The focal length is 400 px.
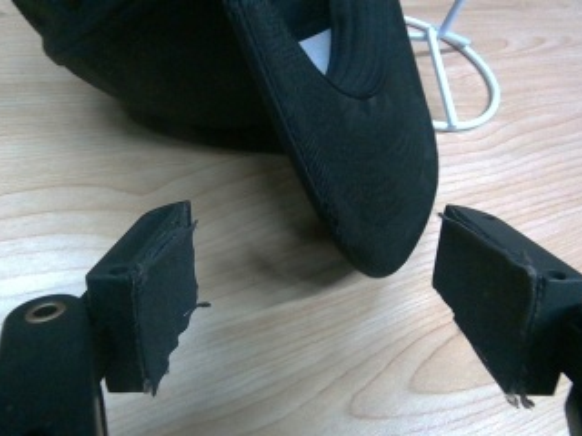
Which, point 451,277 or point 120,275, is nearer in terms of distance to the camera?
point 120,275

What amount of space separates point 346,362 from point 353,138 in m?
0.09

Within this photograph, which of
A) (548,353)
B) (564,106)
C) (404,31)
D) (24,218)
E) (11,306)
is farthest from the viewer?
(564,106)

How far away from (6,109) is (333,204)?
183 mm

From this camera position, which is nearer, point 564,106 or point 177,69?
point 177,69

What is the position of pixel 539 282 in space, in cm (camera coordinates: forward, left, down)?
(6.9, -4.3, 1.1)

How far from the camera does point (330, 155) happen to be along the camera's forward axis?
0.12 meters

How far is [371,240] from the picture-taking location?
5.07 inches

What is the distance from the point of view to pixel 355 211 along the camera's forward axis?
0.12 metres

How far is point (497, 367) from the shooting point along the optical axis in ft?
0.26

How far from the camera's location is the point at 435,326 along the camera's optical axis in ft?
0.57

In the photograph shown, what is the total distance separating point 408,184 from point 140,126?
5.42 inches

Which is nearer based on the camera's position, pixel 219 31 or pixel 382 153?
pixel 219 31

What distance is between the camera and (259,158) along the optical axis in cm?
20.9

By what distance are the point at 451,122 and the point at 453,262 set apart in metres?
0.19

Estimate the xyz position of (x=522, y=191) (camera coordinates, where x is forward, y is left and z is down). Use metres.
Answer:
(0.241, -0.140, -0.016)

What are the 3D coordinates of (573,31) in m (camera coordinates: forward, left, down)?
(0.399, -0.282, -0.186)

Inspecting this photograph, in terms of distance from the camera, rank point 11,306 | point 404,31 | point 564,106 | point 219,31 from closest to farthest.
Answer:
point 219,31 < point 11,306 < point 404,31 < point 564,106

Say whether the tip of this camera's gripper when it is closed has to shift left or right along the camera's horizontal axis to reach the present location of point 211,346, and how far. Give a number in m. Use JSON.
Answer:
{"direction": "left", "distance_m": 0.036}

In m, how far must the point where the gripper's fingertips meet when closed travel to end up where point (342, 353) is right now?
0.07

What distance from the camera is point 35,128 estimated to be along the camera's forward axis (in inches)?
7.44

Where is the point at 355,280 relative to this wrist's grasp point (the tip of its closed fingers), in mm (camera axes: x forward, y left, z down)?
(65, -23, 21)

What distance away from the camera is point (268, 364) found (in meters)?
0.15

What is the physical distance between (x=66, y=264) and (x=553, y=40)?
44.4 centimetres

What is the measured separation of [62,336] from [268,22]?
8.4 centimetres

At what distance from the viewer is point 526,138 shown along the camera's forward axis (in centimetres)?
27.3

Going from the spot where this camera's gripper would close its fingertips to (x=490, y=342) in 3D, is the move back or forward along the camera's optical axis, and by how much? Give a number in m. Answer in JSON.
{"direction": "back", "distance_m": 0.033}
